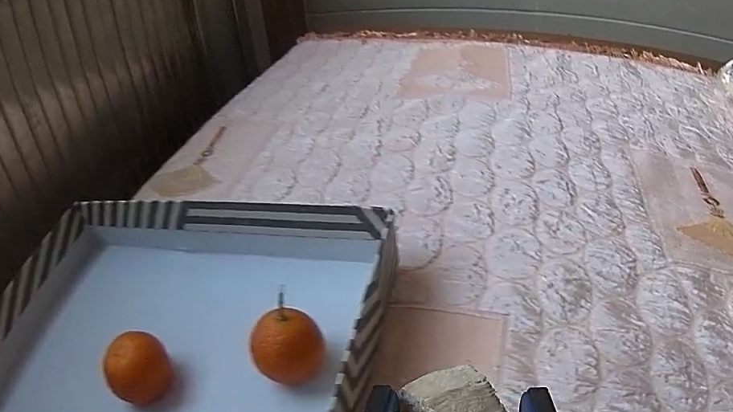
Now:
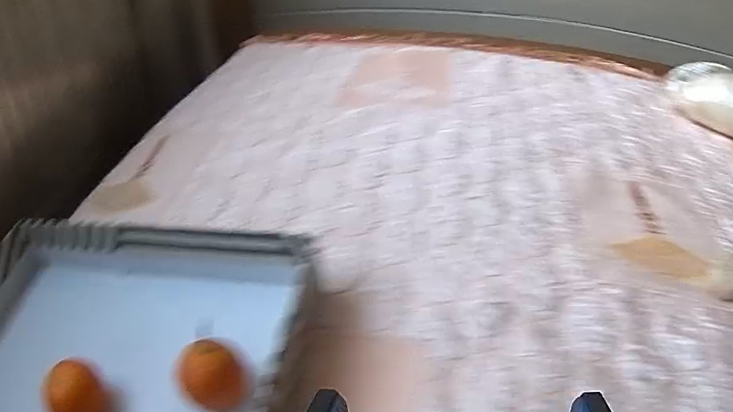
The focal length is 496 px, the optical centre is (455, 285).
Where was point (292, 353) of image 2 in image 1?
[373, 324]
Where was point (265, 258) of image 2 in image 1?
[341, 233]
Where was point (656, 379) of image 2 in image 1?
[731, 354]
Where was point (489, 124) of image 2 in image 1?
[552, 114]
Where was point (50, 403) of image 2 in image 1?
[108, 376]
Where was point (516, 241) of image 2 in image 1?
[586, 222]
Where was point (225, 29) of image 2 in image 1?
[279, 26]
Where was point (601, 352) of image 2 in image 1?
[678, 328]
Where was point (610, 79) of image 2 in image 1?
[665, 73]
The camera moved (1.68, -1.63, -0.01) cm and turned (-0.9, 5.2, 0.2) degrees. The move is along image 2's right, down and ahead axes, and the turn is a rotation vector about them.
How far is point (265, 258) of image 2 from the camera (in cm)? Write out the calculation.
Match in image 1: (341, 233)
Lens distortion: too large to triangulate
Depth by eye ≈ 24.4 cm
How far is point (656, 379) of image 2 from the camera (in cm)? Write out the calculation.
Match in image 1: (731, 354)
Lens distortion: too large to triangulate
Depth by eye ≈ 23.3 cm
